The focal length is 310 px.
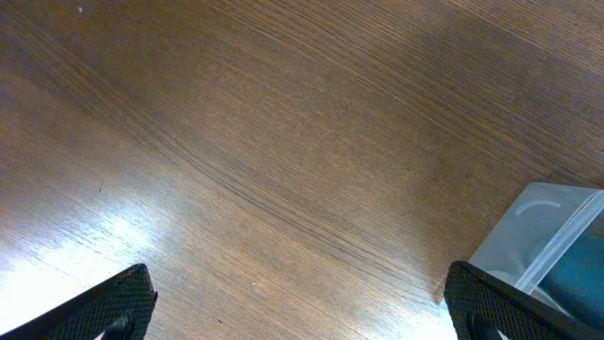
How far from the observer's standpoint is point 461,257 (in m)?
0.31

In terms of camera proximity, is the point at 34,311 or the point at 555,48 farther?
the point at 34,311

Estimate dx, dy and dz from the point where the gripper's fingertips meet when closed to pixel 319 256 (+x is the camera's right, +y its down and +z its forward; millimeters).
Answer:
(19, 58, 235)

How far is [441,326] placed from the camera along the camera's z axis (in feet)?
1.05

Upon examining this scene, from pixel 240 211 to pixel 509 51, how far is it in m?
0.31

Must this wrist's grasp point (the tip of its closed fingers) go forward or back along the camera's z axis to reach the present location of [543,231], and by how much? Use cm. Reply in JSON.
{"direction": "forward", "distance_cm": 13.3}

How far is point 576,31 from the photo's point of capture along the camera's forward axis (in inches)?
10.88

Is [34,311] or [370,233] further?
[34,311]

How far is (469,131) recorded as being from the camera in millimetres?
297

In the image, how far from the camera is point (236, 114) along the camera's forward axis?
1.074ft

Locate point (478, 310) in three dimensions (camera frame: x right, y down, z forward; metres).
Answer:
(0.046, 0.036, 0.079)

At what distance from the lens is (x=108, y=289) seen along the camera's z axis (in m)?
0.07

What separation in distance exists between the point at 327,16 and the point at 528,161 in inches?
9.53

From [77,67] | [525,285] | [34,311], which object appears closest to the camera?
[525,285]

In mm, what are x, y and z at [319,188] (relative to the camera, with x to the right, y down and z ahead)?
(17, 18, 323)

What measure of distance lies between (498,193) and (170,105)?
1.159 ft

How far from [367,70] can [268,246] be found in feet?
0.70

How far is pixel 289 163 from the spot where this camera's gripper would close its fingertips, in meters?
0.23

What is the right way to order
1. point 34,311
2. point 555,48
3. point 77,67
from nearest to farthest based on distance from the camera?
point 555,48 → point 77,67 → point 34,311

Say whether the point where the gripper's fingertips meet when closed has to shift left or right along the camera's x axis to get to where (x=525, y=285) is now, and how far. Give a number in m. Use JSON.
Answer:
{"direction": "right", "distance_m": 0.154}

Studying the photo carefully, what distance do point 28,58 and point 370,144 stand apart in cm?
40.6

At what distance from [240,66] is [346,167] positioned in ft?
0.51

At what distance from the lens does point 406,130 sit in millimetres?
305

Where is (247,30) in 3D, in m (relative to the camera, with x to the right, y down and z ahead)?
(-0.057, -0.146, 0.317)

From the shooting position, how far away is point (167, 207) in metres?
0.35

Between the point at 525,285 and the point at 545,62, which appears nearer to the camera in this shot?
the point at 525,285

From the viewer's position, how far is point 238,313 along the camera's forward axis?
0.35 m
